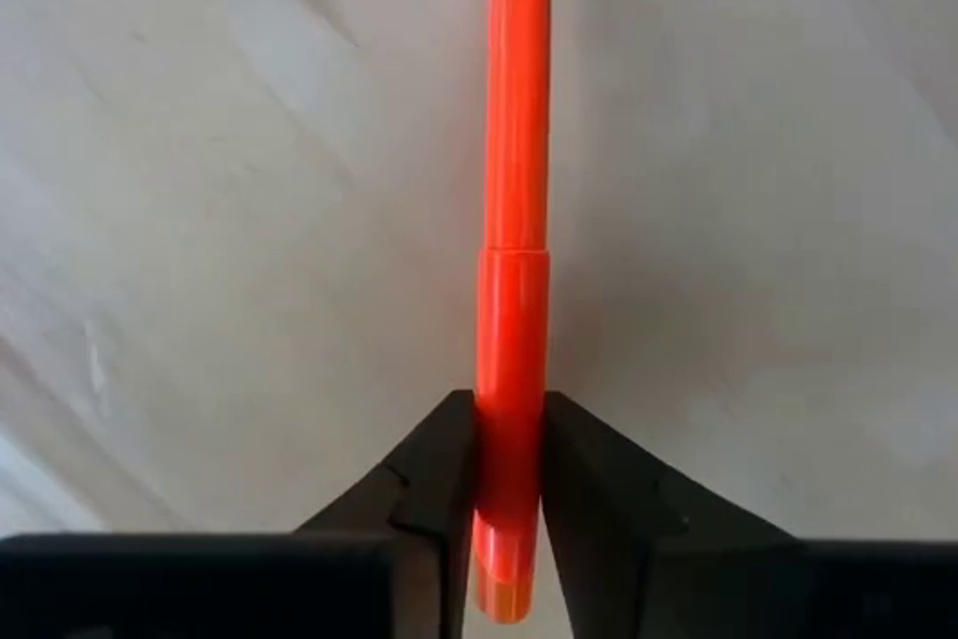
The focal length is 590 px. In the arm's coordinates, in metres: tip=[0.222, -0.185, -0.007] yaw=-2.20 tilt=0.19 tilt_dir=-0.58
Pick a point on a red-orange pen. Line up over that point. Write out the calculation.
Red-orange pen: pixel (511, 260)
Spot straight below the gripper: (516, 420)
Offset right in the image ≈ -0.002 m
Offset up in the image ≈ 0.031 m
Image right, in the arm's axes = (cos(yaw), sin(yaw)) = (cos(-2.20), sin(-2.20)) = (-0.589, -0.808)
Image up, in the arm's axes = (-sin(yaw), cos(yaw)) = (0.808, -0.589)
Move = offset right · image right + offset up · image up = -0.002 · (-0.589, -0.808) + 0.031 · (0.808, -0.589) = (0.026, -0.017) m
New position = tip + move = (0.222, -0.185) + (0.026, -0.017) = (0.248, -0.202) m
Distance to move = √(0.026² + (-0.017)²) = 0.031 m
Lined up before the move (within 0.02 m)? 0.031 ≥ 0.02, so no
